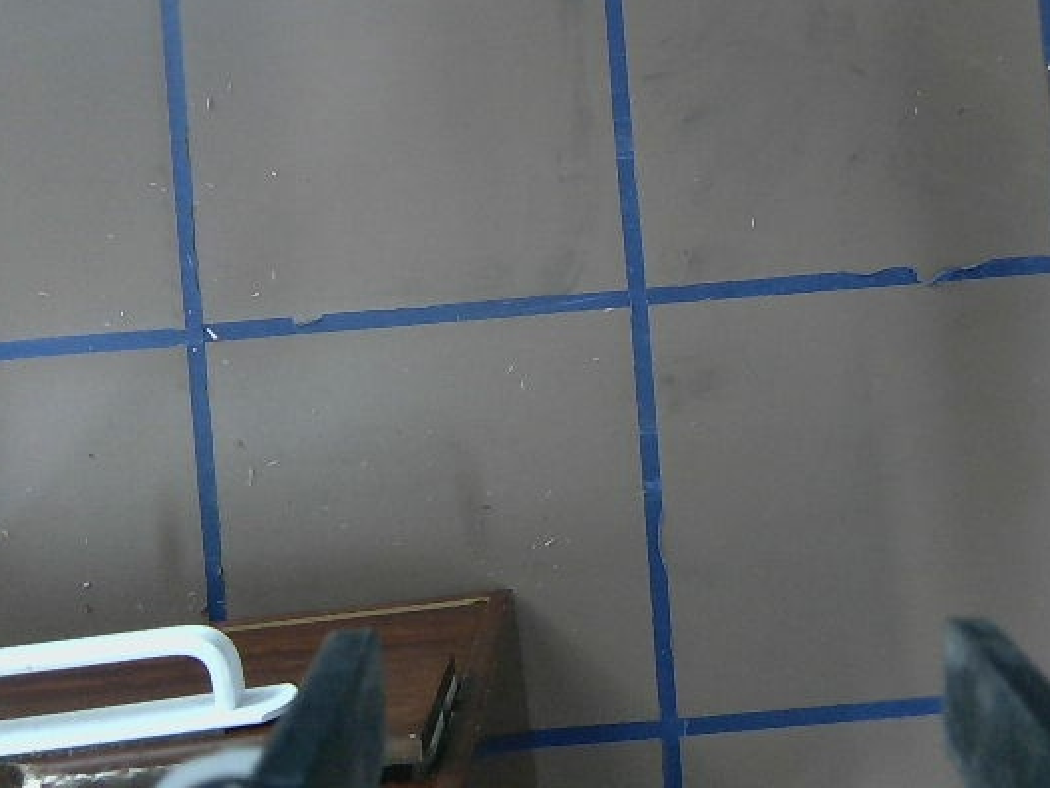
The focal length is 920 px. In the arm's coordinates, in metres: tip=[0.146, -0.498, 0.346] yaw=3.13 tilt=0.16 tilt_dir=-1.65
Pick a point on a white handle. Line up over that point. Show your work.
White handle: at (231, 707)
Going straight down, the gripper lands at: (610, 452)
Offset right in the image ~ -0.161 m
Offset up in the image ~ -0.088 m
Image right, in the arm's axes = (cos(yaw), sin(yaw)) = (cos(3.13), sin(3.13)) = (-1.000, 0.012)
Image up, in the arm's axes = (-sin(yaw), cos(yaw)) = (-0.012, -1.000)
Move = offset right * image right + offset up * image up = -0.161 * (-1.000, 0.012) + (-0.088) * (-0.012, -1.000) = (0.162, 0.086) m
New position = tip + move = (0.146, -0.498) + (0.162, 0.086) = (0.308, -0.412) m
Distance to move = sqrt(0.162**2 + 0.086**2) = 0.183 m
Lined up before moving (within 0.02 m)? 0.183 >= 0.02, so no
